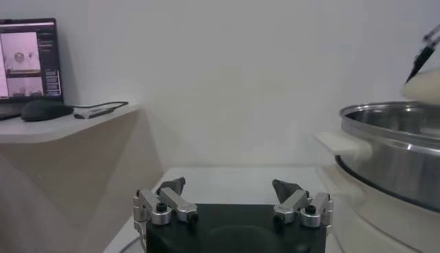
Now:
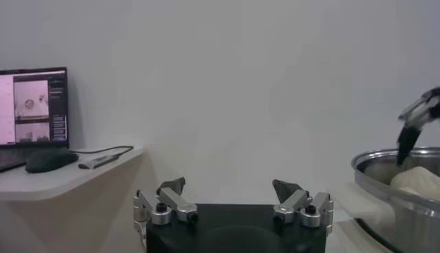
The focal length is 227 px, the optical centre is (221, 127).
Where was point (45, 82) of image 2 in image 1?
[34, 34]
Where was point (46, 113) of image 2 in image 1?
[37, 67]
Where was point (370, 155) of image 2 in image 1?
[358, 108]
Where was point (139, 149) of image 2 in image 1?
[135, 105]
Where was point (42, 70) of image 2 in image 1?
[30, 21]
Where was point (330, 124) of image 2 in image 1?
[323, 83]
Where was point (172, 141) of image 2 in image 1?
[167, 98]
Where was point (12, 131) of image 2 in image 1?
[4, 85]
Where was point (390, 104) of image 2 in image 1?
[384, 64]
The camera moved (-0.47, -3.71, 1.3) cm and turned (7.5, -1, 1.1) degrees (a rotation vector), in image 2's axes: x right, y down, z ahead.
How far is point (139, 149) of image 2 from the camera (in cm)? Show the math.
In image 1: (135, 105)
Lens distortion: small
Corrected for the turn = (135, 105) rotated by (-7.5, 1, -1.1) degrees = (140, 136)
Shift in y = 136 - 149 = -13 px
Pixels from centre = 136 - 127 = 9 px
Depth = (focal length * move down - pixels from centre * move ahead) / shift = (227 * (-3.71) - 9 * 1.3) / (-13) = (-842.17 - 11.7) / (-13) = -853.87 / (-13) = 65.7 cm
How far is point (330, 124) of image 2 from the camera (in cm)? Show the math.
In image 1: (323, 83)
Lens distortion: small
Corrected for the turn = (323, 83) rotated by (-7.5, 1, -1.1) degrees = (325, 111)
Shift in y = 111 - 124 = -13 px
Pixels from centre = 111 - 127 = -16 px
Depth = (focal length * move down - pixels from centre * move ahead) / shift = (227 * (-3.71) - (-16) * 1.3) / (-13) = (-842.17 - (-20.8)) / (-13) = -821.37 / (-13) = 63.2 cm
